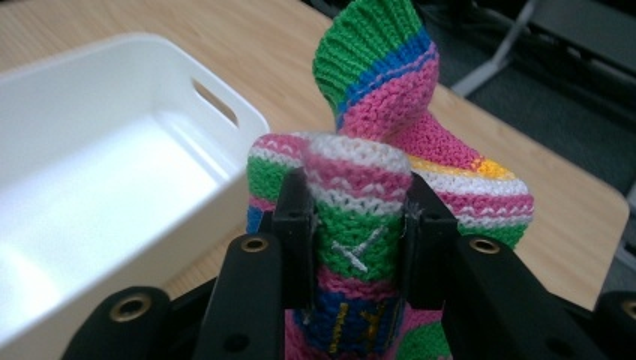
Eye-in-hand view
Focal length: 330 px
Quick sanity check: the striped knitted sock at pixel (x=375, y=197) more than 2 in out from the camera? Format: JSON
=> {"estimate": true}
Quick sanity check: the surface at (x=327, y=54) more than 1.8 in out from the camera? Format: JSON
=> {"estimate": true}
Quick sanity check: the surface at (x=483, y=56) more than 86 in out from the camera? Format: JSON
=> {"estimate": false}
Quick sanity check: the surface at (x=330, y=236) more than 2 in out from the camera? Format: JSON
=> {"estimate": true}
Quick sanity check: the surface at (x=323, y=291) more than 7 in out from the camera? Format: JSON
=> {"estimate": false}
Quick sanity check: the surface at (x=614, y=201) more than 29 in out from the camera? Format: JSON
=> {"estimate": false}
